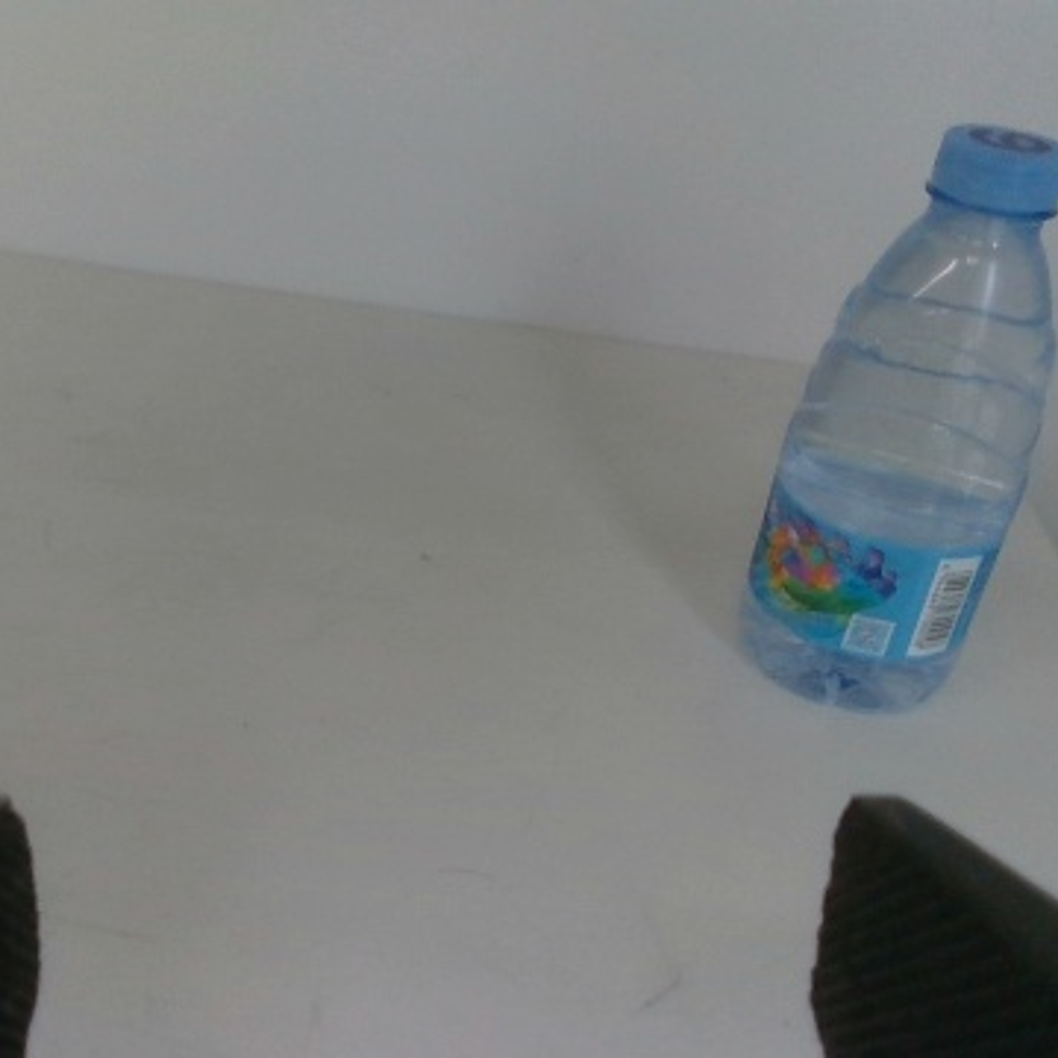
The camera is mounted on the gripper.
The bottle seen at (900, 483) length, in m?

0.166 m

